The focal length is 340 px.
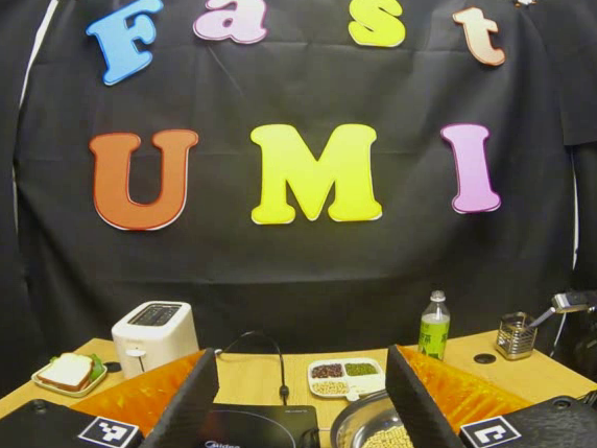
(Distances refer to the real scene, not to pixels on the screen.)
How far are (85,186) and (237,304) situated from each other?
0.560m

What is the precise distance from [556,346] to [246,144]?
116.7 cm

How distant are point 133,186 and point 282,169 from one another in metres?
0.409

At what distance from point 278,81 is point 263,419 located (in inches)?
35.14

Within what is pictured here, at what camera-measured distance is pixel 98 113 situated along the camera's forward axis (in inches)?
31.46

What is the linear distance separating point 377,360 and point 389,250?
1.081 ft

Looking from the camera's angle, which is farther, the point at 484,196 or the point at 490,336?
the point at 484,196

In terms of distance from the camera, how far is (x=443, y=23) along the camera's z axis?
85.7cm

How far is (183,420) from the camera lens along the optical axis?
90 mm

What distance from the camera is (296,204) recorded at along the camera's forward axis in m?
0.852

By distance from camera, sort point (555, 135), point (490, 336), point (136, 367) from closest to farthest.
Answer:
point (136, 367) → point (490, 336) → point (555, 135)

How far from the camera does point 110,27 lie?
79.2cm

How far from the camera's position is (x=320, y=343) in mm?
842

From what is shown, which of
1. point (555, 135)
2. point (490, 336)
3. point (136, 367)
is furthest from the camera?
point (555, 135)

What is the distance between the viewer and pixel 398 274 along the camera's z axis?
2.788ft

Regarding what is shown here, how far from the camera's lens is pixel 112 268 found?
0.797 metres

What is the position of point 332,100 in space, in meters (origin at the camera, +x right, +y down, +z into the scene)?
(0.093, -0.388, 0.867)

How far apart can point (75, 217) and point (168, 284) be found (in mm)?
343

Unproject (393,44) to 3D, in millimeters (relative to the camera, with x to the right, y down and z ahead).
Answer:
(296, -636, 874)

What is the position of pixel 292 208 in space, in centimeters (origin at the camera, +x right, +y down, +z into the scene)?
(-1.5, -4.5, 85.3)

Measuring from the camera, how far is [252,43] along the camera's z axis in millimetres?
841

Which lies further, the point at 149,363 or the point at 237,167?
the point at 237,167

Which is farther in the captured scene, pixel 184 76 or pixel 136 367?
pixel 184 76
